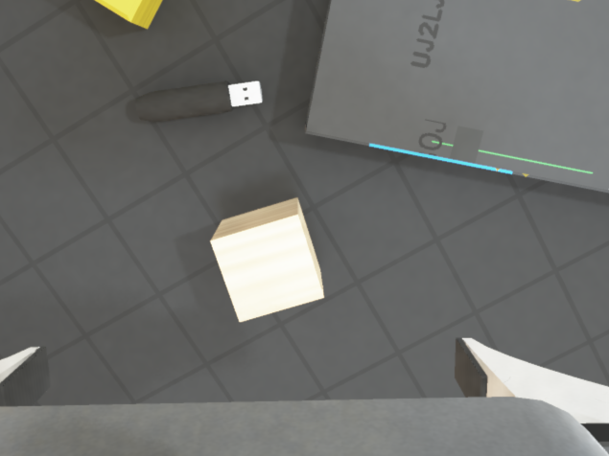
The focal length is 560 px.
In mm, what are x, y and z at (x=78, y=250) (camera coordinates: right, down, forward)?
(-97, 10, 239)

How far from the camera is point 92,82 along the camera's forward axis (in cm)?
22.3

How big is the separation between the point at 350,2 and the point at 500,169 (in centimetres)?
8.1

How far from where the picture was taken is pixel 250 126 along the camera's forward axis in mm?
228

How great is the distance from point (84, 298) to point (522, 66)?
7.87 inches

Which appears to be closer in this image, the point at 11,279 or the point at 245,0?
the point at 245,0

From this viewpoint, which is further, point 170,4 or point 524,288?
point 524,288

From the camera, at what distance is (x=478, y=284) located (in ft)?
0.81

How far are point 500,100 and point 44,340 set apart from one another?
8.47 inches

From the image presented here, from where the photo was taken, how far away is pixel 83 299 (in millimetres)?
245

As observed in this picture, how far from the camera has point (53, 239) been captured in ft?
0.78

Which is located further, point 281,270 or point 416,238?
point 416,238

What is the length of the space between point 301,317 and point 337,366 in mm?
29

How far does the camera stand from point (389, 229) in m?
0.24

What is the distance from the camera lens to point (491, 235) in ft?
0.79

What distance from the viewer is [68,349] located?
0.25 m

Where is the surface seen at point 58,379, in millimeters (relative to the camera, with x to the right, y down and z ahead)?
(-112, 69, 254)
